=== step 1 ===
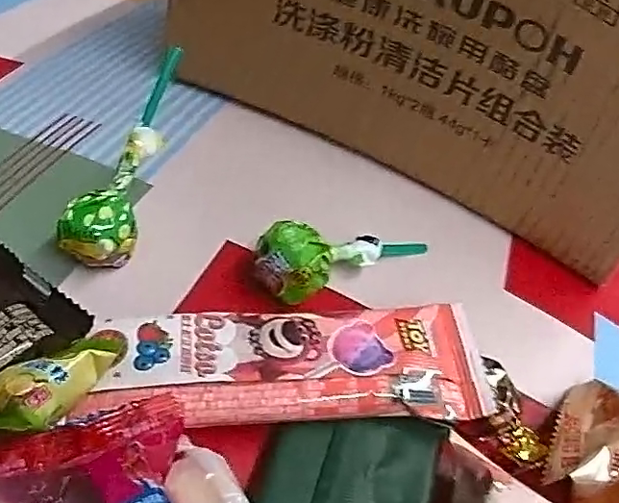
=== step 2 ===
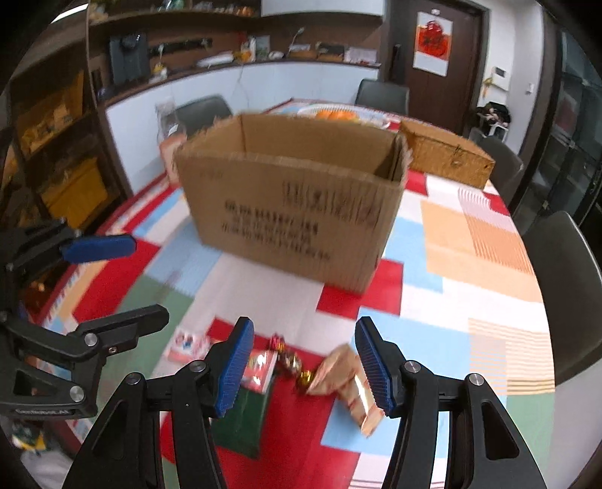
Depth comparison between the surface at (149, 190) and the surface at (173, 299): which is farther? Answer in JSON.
{"estimate": "surface at (149, 190)"}
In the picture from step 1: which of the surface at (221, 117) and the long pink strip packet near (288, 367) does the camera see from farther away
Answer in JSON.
{"estimate": "surface at (221, 117)"}
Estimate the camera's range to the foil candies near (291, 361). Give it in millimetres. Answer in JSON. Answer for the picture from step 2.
{"estimate_mm": 196}
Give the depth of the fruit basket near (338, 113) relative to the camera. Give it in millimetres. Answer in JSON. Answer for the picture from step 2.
{"estimate_mm": 566}
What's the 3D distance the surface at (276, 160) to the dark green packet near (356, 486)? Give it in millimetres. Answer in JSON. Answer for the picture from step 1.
{"estimate_mm": 147}
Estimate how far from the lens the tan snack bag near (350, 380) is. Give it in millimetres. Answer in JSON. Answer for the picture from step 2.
{"estimate_mm": 165}
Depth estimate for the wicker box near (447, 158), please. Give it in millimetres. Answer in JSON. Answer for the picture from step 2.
{"estimate_mm": 437}
